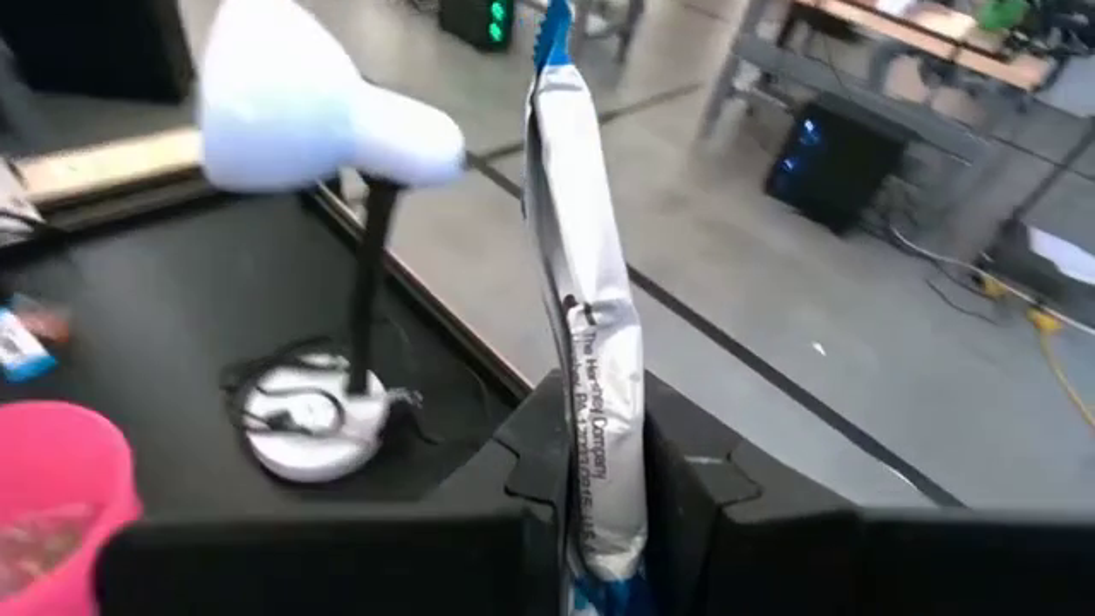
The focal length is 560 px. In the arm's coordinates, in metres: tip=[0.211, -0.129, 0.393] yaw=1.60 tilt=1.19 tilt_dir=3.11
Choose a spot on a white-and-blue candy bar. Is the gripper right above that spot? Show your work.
White-and-blue candy bar: at (582, 257)
Where the gripper would land: below the image
Gap right in the image ≈ -0.011 m
Gap up in the image ≈ -0.003 m
Image right, in the arm's axes = (cos(yaw), sin(yaw)) = (cos(1.60), sin(1.60)) = (-0.029, 1.000)
Image up, in the arm's axes = (-sin(yaw), cos(yaw)) = (-1.000, -0.029)
Move = gap right × image right + gap up × image up = -0.011 × (-0.029, 1.000) + (-0.003) × (-1.000, -0.029) = (0.003, -0.011) m
Target = tip + move = (0.211, -0.129) + (0.003, -0.011) = (0.214, -0.140) m
Length of the move = √(0.003² + (-0.011)²) = 0.011 m
Lined up (within 0.02 m)? 0.011 < 0.02, so yes
